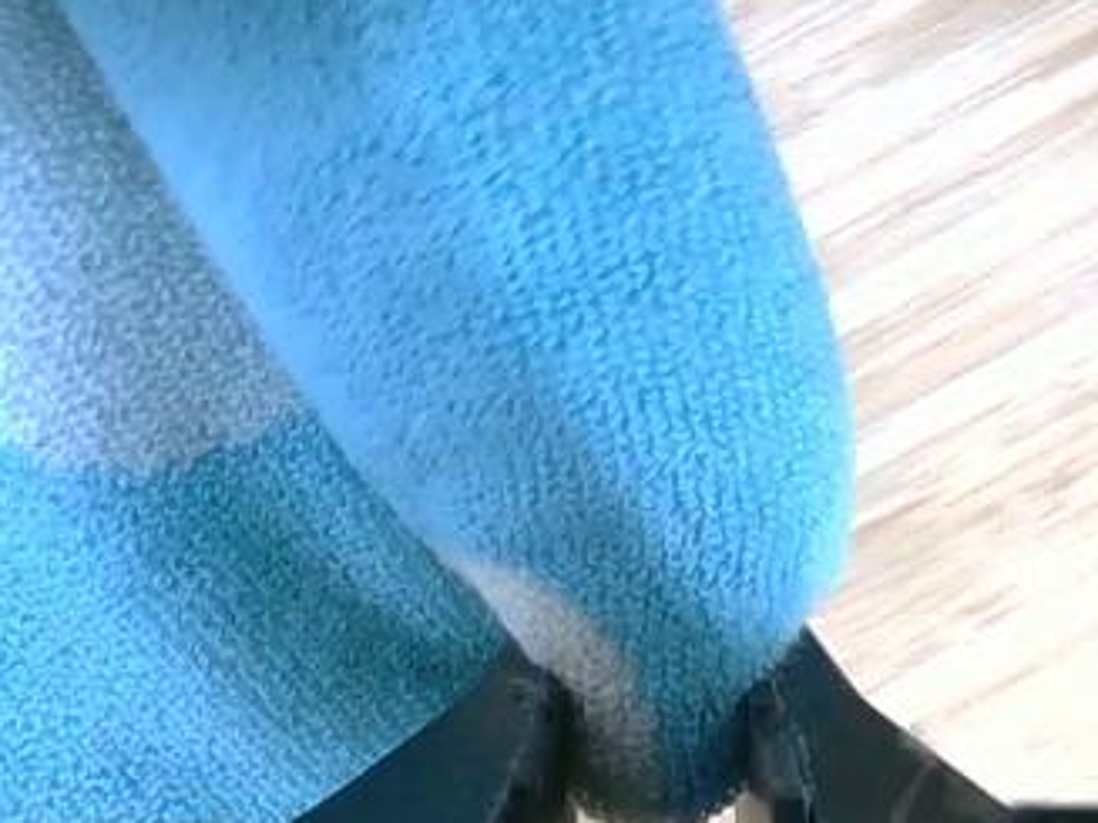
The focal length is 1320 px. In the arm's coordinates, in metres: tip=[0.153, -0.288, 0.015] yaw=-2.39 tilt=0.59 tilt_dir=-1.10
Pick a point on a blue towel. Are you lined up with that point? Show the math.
Blue towel: at (219, 300)
Spot straight below the gripper: (668, 622)
Offset right in the image ≈ -0.044 m
Offset up in the image ≈ 0.040 m
Image right, in the arm's axes = (cos(yaw), sin(yaw)) = (cos(-2.39), sin(-2.39)) = (-0.731, -0.683)
Image up, in the arm's axes = (-sin(yaw), cos(yaw)) = (0.683, -0.731)
Move = offset right × image right + offset up × image up = -0.044 × (-0.731, -0.683) + 0.040 × (0.683, -0.731) = (0.059, 0.001) m
New position = tip + move = (0.153, -0.288) + (0.059, 0.001) = (0.212, -0.287) m
Length of the move = √(0.059² + 0.001²) = 0.059 m
Lined up (within 0.02 m)? 0.059 ≥ 0.02, so no
